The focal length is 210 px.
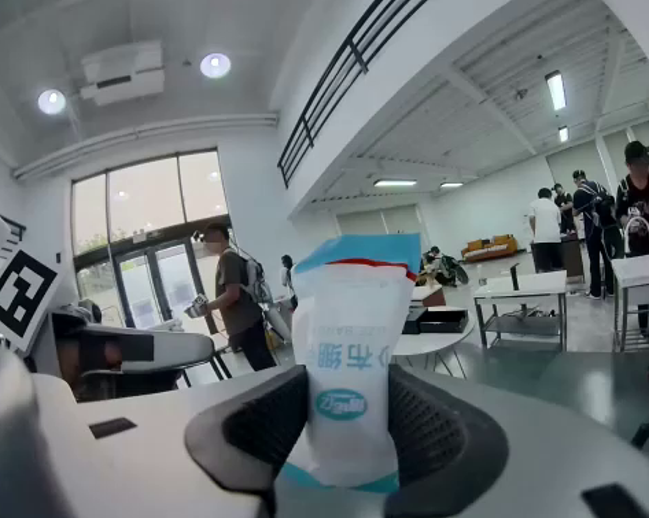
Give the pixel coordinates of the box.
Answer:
[438, 321]

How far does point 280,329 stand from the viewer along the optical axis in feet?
6.08

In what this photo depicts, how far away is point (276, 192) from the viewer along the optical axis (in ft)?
16.25

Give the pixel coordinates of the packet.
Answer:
(350,351)

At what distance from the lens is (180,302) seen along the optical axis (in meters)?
4.10

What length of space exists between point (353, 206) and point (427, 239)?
3333mm

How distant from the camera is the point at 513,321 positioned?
1386 millimetres

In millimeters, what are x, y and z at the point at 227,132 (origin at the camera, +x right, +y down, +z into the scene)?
(-2494, -3176, 4628)

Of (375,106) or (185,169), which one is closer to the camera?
(375,106)

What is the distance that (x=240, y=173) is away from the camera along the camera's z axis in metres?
4.68

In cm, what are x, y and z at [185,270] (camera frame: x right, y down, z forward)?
(-307.4, 23.8, 423.3)

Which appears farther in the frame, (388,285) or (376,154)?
(376,154)

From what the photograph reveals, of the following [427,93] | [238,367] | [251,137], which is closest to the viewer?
[427,93]

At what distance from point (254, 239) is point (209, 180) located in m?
1.89

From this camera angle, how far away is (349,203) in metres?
5.77

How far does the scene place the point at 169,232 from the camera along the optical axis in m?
4.12

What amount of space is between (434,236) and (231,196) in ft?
21.99

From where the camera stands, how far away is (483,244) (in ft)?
18.97

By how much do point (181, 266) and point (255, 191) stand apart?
2.39 metres
